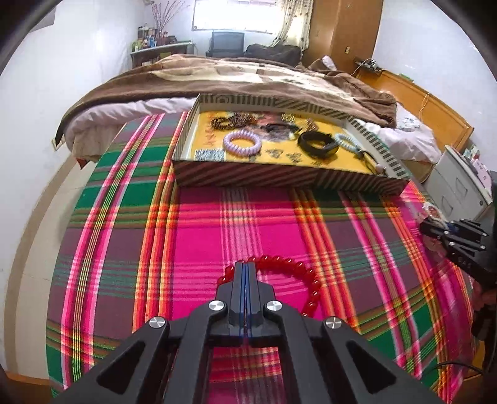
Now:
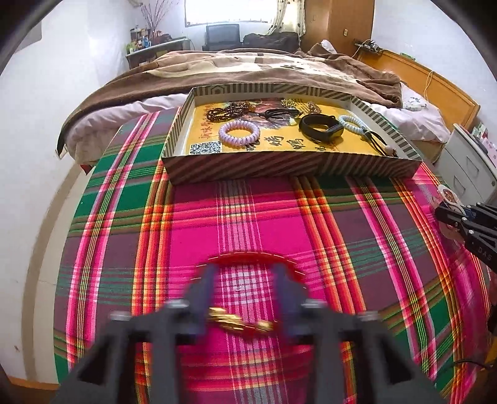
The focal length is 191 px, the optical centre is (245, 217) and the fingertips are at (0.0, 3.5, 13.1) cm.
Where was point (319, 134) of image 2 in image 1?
[316, 150]
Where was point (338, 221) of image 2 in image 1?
[330, 230]
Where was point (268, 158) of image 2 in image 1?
[268, 170]
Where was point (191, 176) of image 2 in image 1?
[197, 180]
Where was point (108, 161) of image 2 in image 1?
[111, 157]
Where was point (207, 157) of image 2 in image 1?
[213, 163]
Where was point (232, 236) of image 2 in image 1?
[234, 238]
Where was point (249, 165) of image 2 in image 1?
[251, 175]
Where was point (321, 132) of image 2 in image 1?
[318, 149]
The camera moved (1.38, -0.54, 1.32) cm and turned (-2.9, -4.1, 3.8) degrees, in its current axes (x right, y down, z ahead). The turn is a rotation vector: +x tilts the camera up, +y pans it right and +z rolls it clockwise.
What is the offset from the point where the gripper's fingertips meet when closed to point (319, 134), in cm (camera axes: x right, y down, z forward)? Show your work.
In image 1: (316, 150)
Lens distortion: too large to triangulate
Depth ≈ 21.4 cm
Right of the camera ≈ 9.4 cm
Down from the camera ≈ -10.5 cm
From the fingertips = (right, down, depth) - fingertips = (9.4, -10.5, 21.4) - (0.0, 3.5, 13.1) = (9.4, -14.0, 8.3) cm
If I closed now, would that point be between the fingertips? no
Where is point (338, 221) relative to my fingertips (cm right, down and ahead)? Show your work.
In image 1: (330, 230)
Lens distortion: small
Without the rotation = (330, 230) rotated by (2.9, 4.1, -3.8) degrees = (347, 214)
Shift in x = 347 - 338 = 9 px, too small to triangulate
Depth ≈ 15.7 cm
Right of the camera ≈ 8.3 cm
Down from the camera ≈ 0.4 cm
From the fingertips = (right, down, depth) - fingertips = (8.3, 0.4, 15.7) - (0.0, 3.5, 13.1) = (8.3, -3.1, 2.6) cm
If I closed now, would that point be between the fingertips? no
